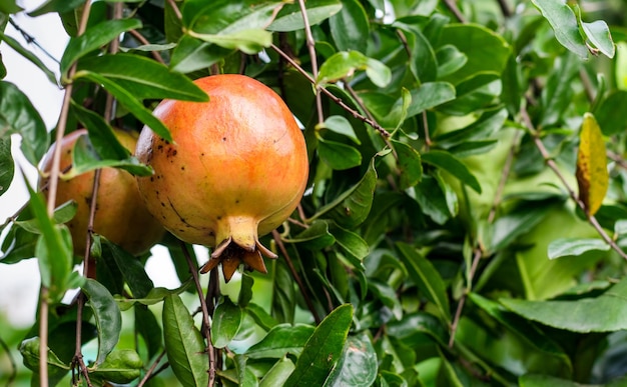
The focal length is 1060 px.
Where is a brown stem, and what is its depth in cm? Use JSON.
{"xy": [331, 94], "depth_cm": 54.7}
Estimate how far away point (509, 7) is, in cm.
97.2
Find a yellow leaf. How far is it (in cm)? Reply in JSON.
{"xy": [591, 165], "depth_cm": 68.3}
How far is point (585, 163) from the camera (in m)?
0.68
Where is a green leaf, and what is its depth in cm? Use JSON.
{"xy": [143, 77], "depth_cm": 48.5}
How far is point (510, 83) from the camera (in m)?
0.77
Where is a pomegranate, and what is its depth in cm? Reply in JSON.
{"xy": [225, 170], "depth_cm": 50.0}
